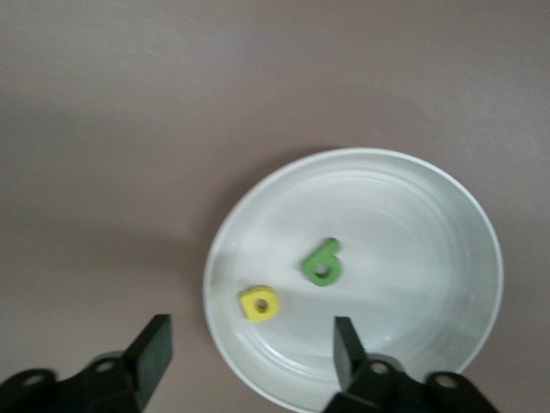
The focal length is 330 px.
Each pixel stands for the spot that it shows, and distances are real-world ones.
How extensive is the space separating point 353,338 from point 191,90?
0.571ft

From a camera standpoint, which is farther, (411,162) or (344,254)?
(344,254)

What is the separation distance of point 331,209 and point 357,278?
0.184 feet

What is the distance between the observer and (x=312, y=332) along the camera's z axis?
25.2 centimetres

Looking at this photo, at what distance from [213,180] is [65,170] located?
0.101 meters

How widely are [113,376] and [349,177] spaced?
16.7cm

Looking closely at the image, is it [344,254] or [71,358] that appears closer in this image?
[344,254]

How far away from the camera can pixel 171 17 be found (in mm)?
203

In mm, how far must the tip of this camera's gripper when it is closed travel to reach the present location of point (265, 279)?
76

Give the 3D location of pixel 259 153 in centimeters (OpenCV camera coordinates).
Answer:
(-1.2, -3.6, 22.4)

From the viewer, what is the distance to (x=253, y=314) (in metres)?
0.239

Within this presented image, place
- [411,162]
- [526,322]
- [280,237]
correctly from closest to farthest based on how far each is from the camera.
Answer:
[411,162]
[280,237]
[526,322]

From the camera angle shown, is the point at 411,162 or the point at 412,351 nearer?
the point at 411,162

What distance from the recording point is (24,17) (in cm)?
20.2

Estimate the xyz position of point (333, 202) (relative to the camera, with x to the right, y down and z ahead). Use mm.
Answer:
(38, -4, 226)

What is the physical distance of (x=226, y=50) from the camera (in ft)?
0.682

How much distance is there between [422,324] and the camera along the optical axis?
0.247 m

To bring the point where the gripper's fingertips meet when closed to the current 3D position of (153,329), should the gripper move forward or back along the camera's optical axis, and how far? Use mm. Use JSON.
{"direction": "back", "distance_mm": 27}

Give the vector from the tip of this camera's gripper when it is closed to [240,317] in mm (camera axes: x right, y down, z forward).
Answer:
(-16, 20, 77)

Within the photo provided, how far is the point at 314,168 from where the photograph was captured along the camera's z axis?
0.209 metres

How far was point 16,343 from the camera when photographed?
0.847ft

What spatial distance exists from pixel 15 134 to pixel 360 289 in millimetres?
260

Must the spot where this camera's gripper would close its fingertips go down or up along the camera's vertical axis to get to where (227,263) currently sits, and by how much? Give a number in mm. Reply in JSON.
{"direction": "up", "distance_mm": 22}

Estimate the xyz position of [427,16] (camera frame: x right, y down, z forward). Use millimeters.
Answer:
(93, -118, 204)

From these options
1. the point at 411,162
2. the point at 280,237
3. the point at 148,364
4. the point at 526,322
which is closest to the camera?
the point at 148,364

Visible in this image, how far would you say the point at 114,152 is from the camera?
0.223 metres

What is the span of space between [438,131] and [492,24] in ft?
0.231
